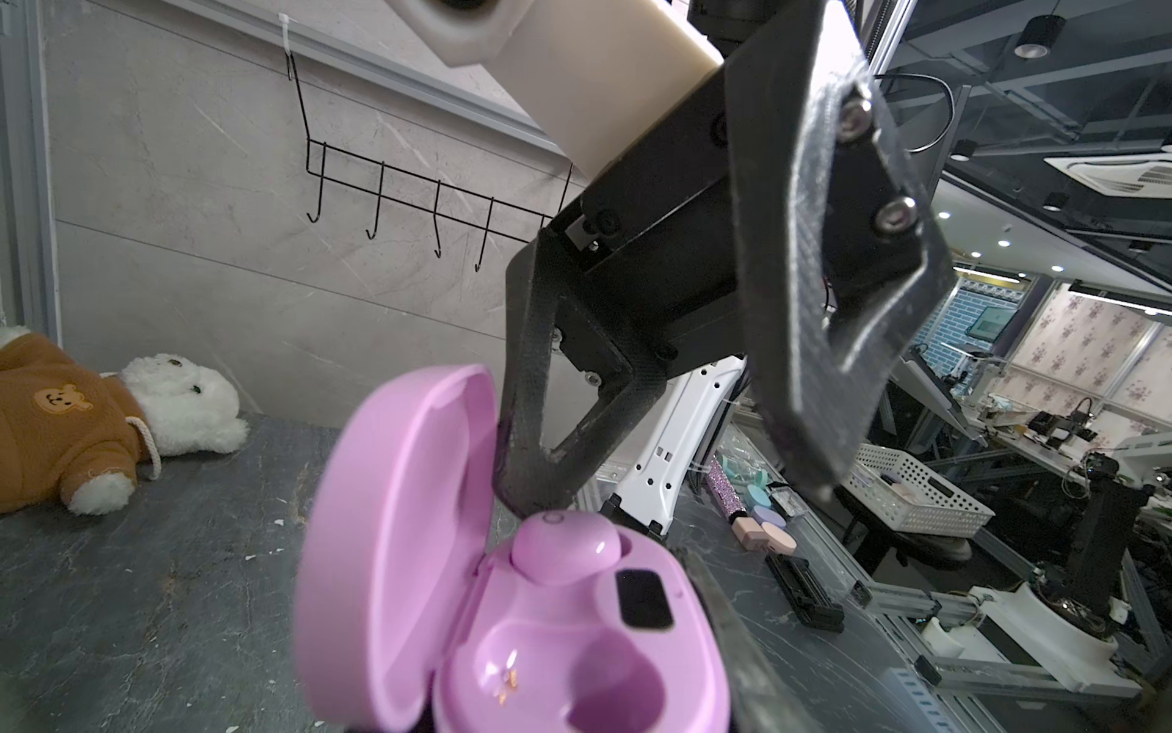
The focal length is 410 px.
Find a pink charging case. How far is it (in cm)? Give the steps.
Pixel: (555, 632)
Edges: (303, 549), (663, 549)
Size in pixels = 663 - 303 = 360 px
Physical size ≈ 5.7 cm
Distance from the camera = focal length * physical size / size in pixels = 410 * 5.7 / 360 = 6.5 cm
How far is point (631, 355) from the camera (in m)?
0.139
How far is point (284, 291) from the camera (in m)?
0.606
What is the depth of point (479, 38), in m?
0.097
